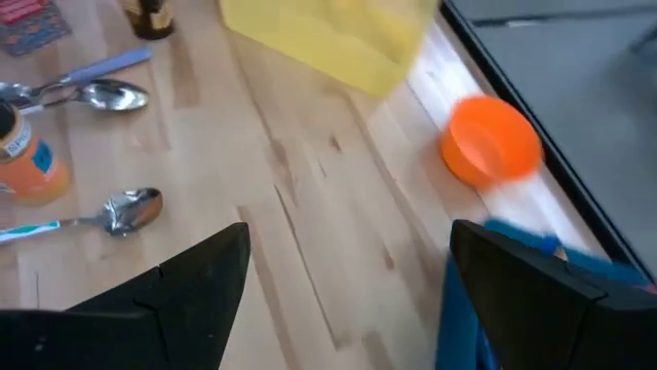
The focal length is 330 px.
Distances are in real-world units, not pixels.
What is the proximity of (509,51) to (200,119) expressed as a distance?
7.304ft

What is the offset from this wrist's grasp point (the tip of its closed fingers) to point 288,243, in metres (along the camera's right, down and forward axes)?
(-0.048, 0.039, 0.219)

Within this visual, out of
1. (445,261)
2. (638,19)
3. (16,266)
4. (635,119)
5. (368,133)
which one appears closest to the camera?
(16,266)

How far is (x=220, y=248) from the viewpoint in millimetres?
85

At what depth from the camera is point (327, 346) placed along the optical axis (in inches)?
11.65

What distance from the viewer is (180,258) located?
3.11 inches

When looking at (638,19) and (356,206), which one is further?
(638,19)

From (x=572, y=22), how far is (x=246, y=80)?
2.84 meters

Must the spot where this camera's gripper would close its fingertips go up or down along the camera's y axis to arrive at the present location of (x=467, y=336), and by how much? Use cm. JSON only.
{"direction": "down", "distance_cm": 10.4}

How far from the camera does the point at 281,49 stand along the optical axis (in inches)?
16.77

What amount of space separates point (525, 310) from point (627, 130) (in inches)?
101.65

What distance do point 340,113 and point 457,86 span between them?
19.3 centimetres

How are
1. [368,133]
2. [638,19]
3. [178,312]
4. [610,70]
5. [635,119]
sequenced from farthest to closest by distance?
[638,19]
[610,70]
[635,119]
[368,133]
[178,312]

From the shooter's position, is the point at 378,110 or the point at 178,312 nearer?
the point at 178,312

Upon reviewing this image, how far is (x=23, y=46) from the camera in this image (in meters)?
0.34

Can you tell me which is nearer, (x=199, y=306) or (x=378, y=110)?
(x=199, y=306)

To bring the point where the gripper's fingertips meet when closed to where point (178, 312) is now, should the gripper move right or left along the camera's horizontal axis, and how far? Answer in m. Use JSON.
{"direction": "left", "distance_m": 0.039}

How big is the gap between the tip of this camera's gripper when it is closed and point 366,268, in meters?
0.24

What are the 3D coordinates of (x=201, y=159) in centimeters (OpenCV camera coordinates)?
(-12.9, -2.5, 34.4)

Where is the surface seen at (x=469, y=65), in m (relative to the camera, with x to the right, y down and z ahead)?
(0.216, -0.180, 0.508)

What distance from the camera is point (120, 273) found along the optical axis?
0.28m

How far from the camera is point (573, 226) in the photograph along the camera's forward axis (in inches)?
16.46

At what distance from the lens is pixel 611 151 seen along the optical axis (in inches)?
72.90

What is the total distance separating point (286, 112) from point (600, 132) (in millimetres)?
2213

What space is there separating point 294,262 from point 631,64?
9.819 ft

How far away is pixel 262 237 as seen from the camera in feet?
1.06

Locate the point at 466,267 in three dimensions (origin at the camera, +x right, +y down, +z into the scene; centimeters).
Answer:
(4.1, 2.5, 9.8)
